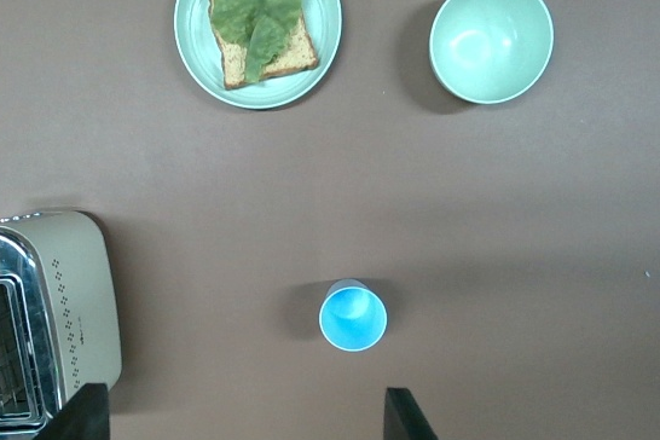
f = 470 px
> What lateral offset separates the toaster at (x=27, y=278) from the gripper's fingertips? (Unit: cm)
Left: 23.0 cm.
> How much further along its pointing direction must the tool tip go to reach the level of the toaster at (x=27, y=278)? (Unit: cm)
28.3 cm.
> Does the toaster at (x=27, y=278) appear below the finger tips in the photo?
No.
